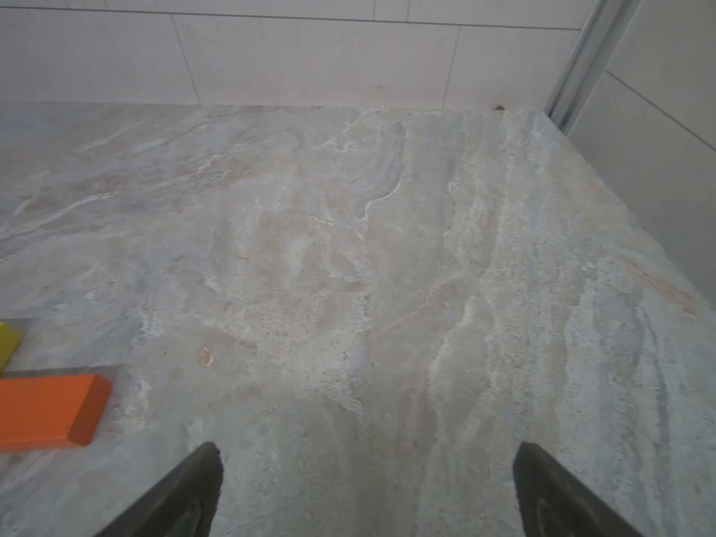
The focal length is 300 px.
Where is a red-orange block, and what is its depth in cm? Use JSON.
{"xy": [12, 415], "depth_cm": 14.2}
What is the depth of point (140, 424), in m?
0.155
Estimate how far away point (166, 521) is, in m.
0.067
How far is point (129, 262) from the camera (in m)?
0.218
